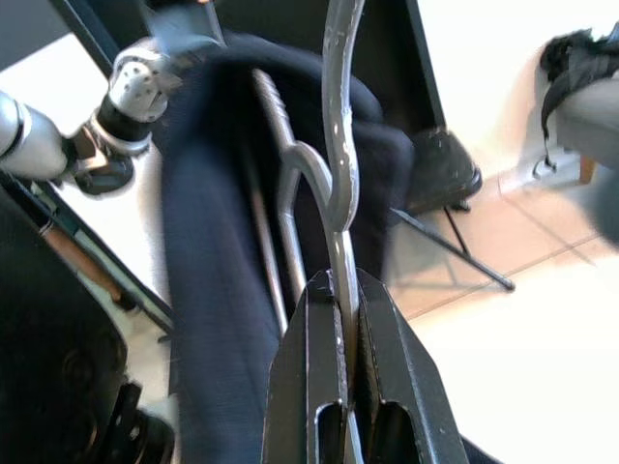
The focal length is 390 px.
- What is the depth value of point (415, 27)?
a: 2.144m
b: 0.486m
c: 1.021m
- c
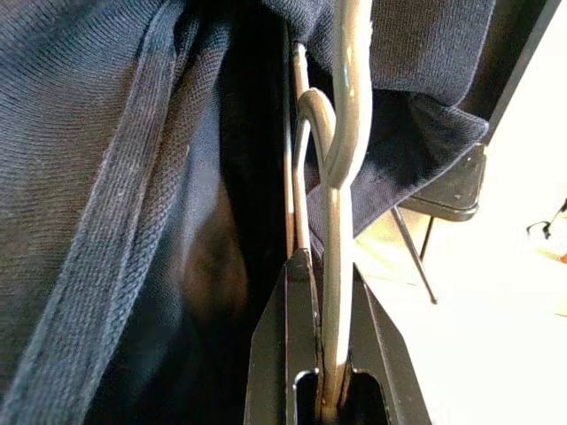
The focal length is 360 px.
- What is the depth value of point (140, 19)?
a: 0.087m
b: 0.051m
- a
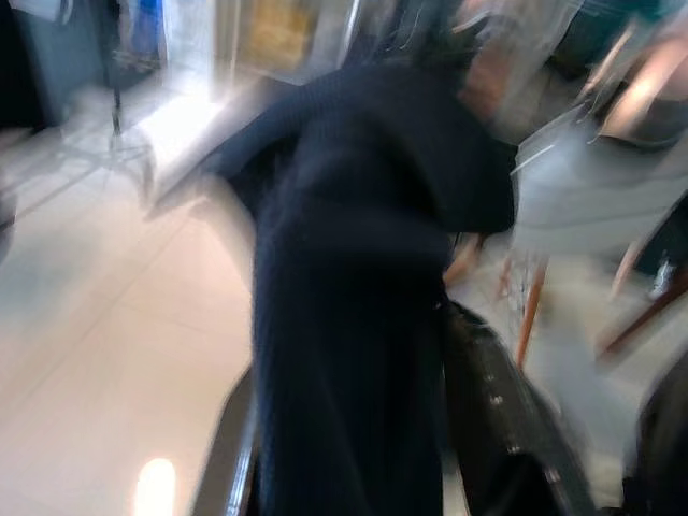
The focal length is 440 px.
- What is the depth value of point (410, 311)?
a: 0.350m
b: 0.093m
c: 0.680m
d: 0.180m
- b
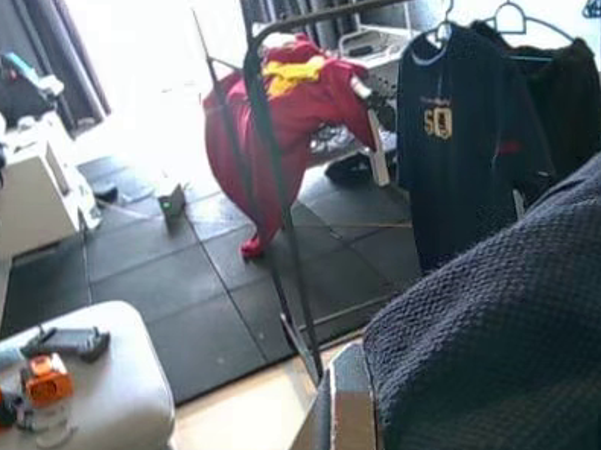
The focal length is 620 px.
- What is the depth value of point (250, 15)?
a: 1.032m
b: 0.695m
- a
